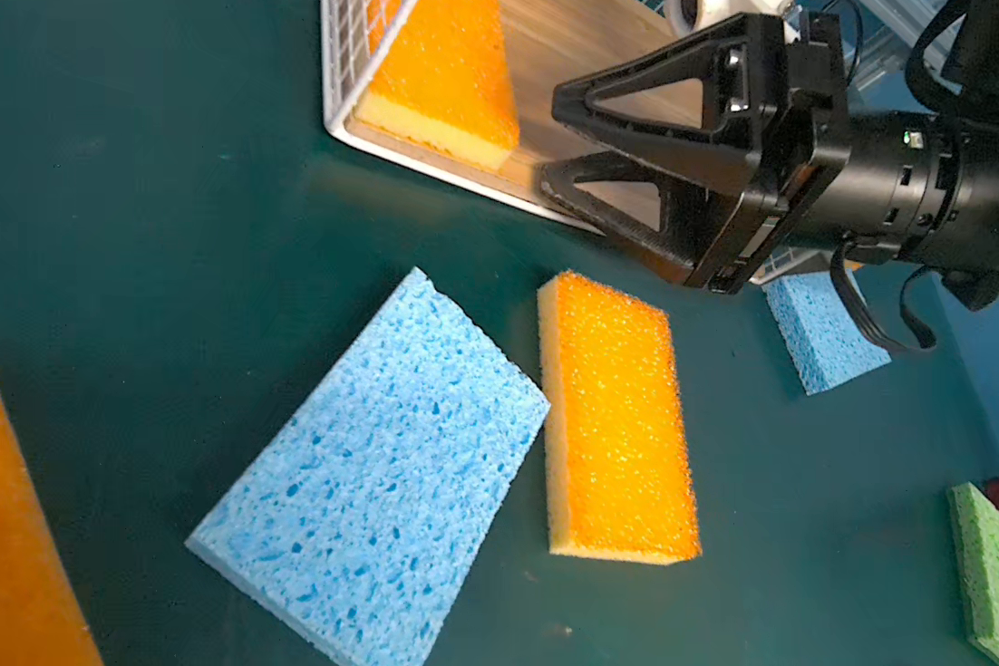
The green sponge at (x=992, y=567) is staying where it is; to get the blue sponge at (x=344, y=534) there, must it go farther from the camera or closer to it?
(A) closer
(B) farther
B
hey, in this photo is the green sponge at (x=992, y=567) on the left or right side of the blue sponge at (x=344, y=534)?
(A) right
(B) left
A
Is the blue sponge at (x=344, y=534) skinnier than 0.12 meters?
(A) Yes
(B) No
A
